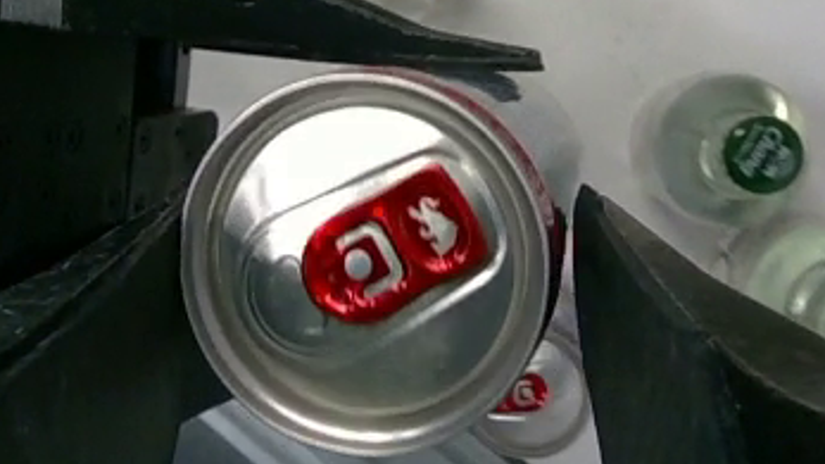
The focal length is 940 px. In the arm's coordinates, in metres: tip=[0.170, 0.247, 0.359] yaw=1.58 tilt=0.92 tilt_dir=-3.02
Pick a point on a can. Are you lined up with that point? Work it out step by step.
Can: at (372, 246)
Spot straight below the gripper: (387, 214)
Error right in the image ~ 0.003 m
Error up in the image ~ -0.002 m
Image right, in the arm's axes = (cos(yaw), sin(yaw)) = (cos(1.58), sin(1.58)) = (-0.009, 1.000)
Image up, in the arm's axes = (-sin(yaw), cos(yaw)) = (-1.000, -0.009)
Move = error right * image right + error up * image up = 0.003 * (-0.009, 1.000) + (-0.002) * (-1.000, -0.009) = (0.002, 0.003) m
Target = tip + move = (0.170, 0.247) + (0.002, 0.003) = (0.172, 0.250) m
Distance to move = sqrt(0.002**2 + 0.003**2) = 0.004 m
Lined up (within 0.02 m)? 0.004 < 0.02, so yes
